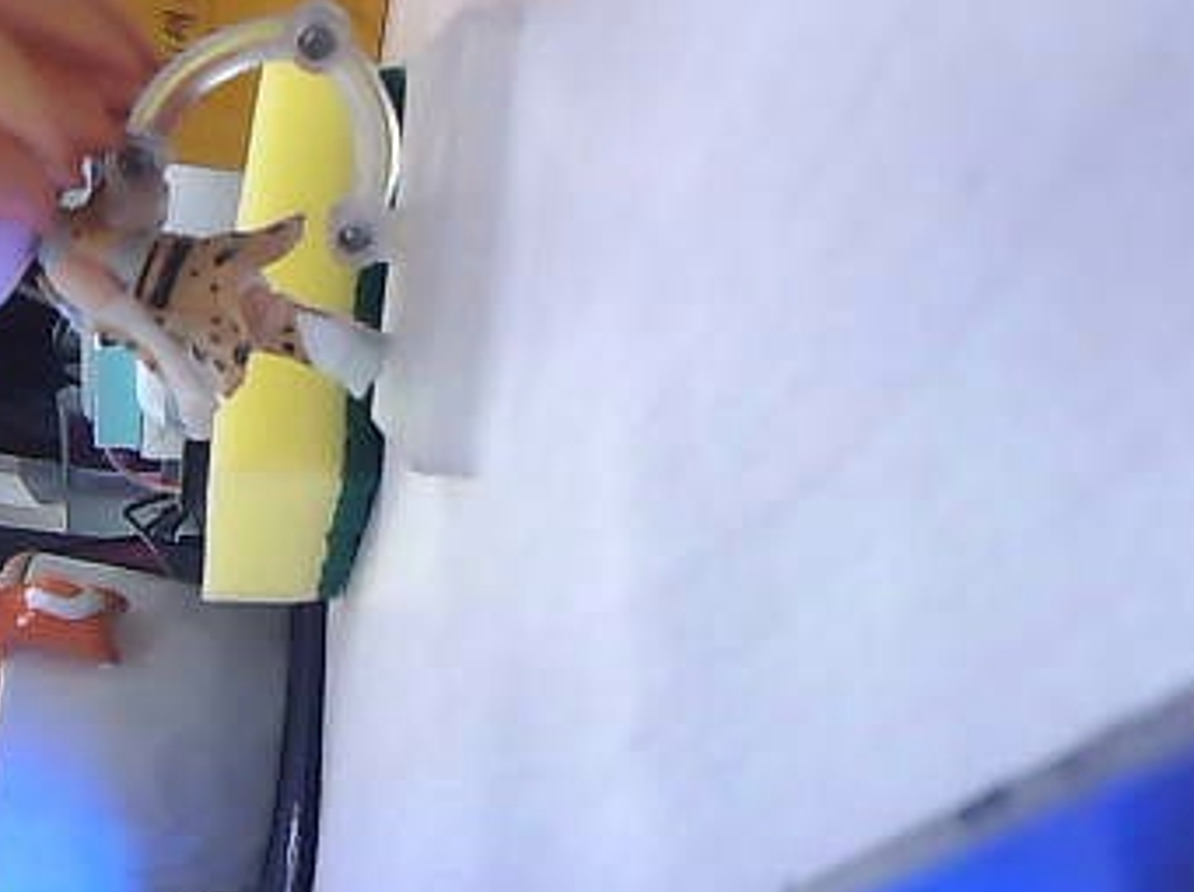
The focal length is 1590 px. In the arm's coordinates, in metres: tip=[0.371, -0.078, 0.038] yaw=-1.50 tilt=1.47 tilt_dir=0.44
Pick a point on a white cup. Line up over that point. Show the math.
White cup: pixel (113, 795)
Spot straight below the gripper: (695, 853)
Error right in the picture: about -0.351 m
Error up in the picture: about 0.096 m
Picture right, in the arm's axes = (cos(yaw), sin(yaw)) = (cos(-1.50), sin(-1.50)) = (0.071, -0.997)
Picture up, in the arm's axes = (-sin(yaw), cos(yaw)) = (0.997, 0.071)
Move = error right * picture right + error up * picture up = -0.351 * (0.071, -0.997) + 0.096 * (0.997, 0.071) = (0.071, 0.357) m
Goal = tip + move = (0.371, -0.078) + (0.071, 0.357) = (0.442, 0.279) m
Distance to move = sqrt(0.071^2 + 0.357^2) = 0.364 m
Lined up before the move (within 0.02 m)? 0.364 >= 0.02, so no
